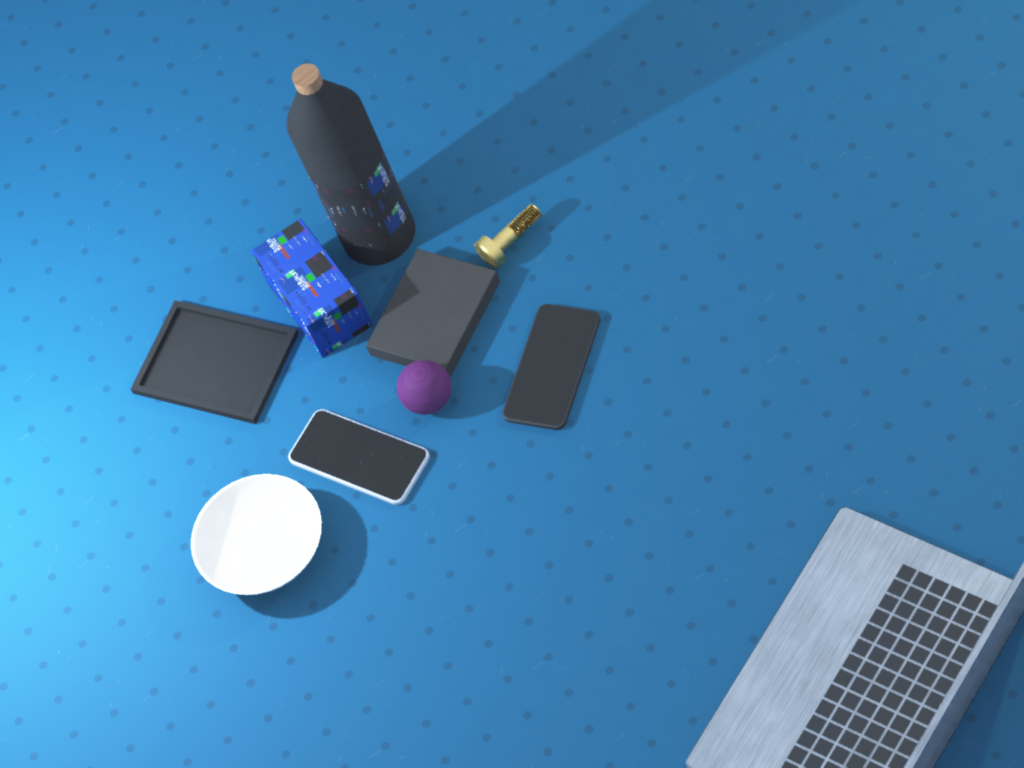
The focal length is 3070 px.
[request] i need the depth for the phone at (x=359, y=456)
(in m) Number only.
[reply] 3.39
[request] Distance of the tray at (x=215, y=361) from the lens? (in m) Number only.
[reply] 3.51
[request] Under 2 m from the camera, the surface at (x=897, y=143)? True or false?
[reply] false
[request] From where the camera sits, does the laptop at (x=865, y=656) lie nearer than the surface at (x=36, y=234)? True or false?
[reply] true
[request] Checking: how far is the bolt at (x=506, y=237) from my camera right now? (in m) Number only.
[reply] 3.48
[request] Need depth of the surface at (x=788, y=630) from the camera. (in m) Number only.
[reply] 3.17
